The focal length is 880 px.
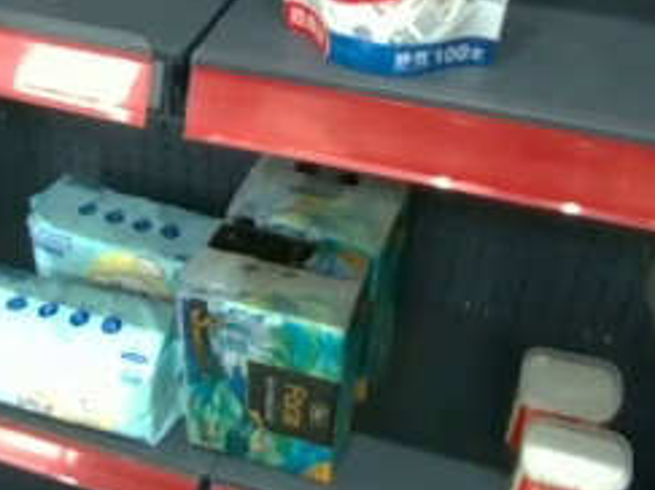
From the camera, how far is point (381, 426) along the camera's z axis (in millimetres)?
843

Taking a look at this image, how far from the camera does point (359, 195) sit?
79.2 cm

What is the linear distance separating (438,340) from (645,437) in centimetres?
21.6

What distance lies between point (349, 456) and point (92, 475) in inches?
9.84

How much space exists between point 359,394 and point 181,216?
23.9cm

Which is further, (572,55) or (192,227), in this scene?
(192,227)

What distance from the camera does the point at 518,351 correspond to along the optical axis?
895mm

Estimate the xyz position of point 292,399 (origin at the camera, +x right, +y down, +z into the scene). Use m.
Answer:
(-0.032, 0.133, 0.744)

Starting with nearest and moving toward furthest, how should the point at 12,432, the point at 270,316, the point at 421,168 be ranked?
1. the point at 421,168
2. the point at 270,316
3. the point at 12,432

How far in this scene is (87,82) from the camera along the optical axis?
0.513 metres

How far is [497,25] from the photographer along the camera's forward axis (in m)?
0.493

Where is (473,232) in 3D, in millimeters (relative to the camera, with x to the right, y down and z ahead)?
(136, -10, 865)

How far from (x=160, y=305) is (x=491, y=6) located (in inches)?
17.50

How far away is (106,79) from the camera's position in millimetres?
509

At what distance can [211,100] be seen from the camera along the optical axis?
19.87 inches

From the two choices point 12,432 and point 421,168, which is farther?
point 12,432

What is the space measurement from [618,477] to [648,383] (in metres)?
0.158

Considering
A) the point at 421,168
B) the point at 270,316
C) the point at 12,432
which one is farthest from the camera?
the point at 12,432

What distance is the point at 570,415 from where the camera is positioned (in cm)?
77.2

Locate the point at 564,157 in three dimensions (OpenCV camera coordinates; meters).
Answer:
(0.120, -0.044, 0.471)

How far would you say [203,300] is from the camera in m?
0.706

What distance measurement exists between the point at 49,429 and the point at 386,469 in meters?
0.323

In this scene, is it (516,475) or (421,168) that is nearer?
(421,168)
